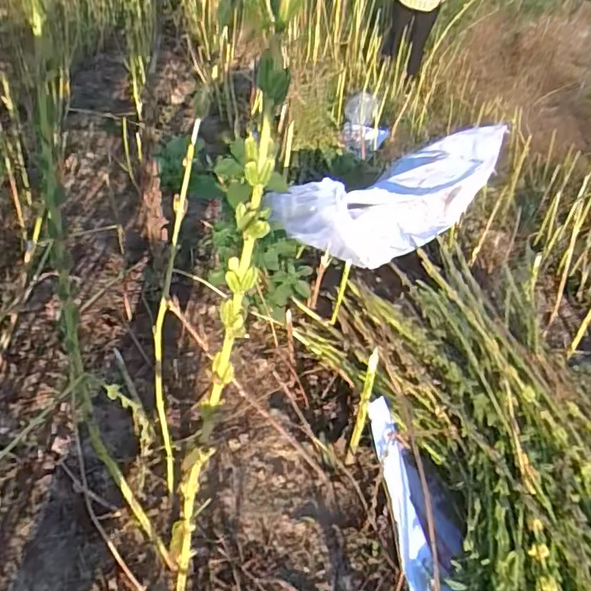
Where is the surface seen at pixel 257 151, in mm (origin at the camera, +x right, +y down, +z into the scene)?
(-31, -118, 435)

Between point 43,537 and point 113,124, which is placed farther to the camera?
point 113,124

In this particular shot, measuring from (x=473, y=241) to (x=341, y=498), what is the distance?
1228 millimetres

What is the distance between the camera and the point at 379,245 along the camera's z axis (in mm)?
1619

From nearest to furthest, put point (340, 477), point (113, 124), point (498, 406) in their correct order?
point (498, 406), point (340, 477), point (113, 124)

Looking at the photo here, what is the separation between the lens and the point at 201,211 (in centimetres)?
217.9

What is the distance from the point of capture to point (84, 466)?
127.1cm

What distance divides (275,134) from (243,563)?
174.0cm

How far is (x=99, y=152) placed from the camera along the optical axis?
2.482m

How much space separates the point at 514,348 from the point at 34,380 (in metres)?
1.273

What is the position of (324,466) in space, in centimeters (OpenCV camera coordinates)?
(7.4, 43.0, 132.9)

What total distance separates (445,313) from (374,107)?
63.60 inches

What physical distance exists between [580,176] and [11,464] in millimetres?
2366

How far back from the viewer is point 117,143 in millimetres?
2550

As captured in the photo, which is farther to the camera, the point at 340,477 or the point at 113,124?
the point at 113,124

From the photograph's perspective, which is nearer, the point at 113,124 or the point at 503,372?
the point at 503,372

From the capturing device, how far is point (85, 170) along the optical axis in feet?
7.852

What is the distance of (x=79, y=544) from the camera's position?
44.49 inches

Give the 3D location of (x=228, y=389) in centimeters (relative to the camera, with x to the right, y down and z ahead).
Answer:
(-18.8, 26.2, 148.4)

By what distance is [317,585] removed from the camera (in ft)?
3.693

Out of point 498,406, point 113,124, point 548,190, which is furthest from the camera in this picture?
point 113,124

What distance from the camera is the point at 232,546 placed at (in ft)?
3.860

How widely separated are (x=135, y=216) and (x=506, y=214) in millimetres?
1589
